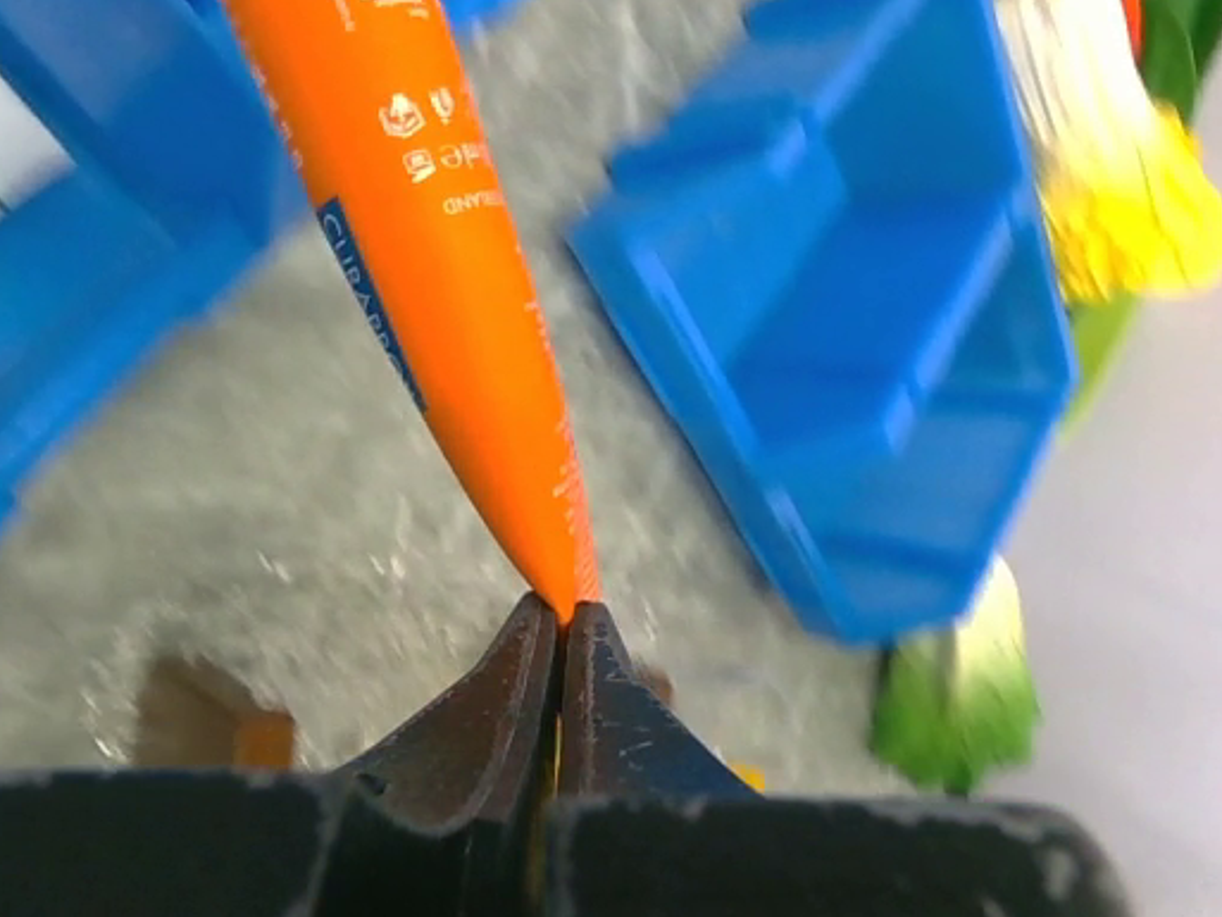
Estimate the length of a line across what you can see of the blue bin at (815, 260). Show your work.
Physical size ≈ 35.7 cm
Edge pixels: (753, 5), (902, 635)
Apparent size = √((902 − 753)² + (635 − 5)²) = 647 px
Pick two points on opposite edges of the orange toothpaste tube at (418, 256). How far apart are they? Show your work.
Physical size ≈ 2.4 cm
Edge pixels: (350, 287), (507, 218)
Apparent size = √((507 − 350)² + (287 − 218)²) = 171 px
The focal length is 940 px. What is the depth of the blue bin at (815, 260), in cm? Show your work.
Depth = focal length × physical size ÷ apparent size = 940 × 35.7 ÷ 647 = 51.9 cm
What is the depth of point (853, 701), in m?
0.68
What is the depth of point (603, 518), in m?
0.47
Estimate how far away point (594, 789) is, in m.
0.07
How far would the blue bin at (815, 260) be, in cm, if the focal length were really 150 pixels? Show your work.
Depth = focal length × physical size ÷ apparent size = 150 × 35.7 ÷ 647 = 8.3 cm
